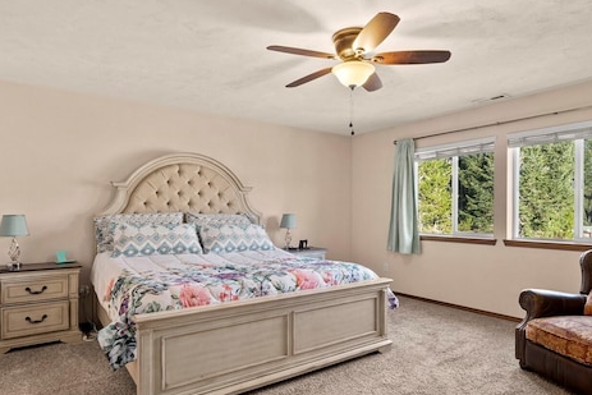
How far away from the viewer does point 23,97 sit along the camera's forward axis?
12.0 feet

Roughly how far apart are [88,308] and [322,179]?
11.8 feet

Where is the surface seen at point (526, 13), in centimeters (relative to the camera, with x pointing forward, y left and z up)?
(242, -144, 115)

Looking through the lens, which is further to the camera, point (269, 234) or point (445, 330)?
point (269, 234)

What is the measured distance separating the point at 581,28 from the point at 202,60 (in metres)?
2.76

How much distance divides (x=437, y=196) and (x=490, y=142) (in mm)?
966

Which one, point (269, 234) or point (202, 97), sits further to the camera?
point (269, 234)

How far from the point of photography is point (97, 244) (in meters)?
3.84

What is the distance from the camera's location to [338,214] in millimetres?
6053

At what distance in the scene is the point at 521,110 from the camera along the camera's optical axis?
416 cm

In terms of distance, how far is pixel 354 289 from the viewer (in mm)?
3047

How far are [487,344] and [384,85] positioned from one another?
2.63 metres

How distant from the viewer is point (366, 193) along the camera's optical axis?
5.93m

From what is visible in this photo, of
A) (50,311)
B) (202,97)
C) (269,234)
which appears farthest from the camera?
(269,234)

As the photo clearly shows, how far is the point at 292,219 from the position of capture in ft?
16.5

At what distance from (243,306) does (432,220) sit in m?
3.55

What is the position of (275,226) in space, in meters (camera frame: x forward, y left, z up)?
(5.30, 0.29, -0.43)

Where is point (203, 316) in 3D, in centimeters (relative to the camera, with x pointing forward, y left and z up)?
(228, 57, -74)

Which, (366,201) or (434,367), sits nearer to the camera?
(434,367)

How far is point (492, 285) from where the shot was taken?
4.32 m

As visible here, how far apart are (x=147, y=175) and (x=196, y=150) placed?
2.35 feet

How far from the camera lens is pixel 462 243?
4663mm

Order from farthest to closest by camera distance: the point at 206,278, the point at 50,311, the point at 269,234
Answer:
the point at 269,234
the point at 50,311
the point at 206,278
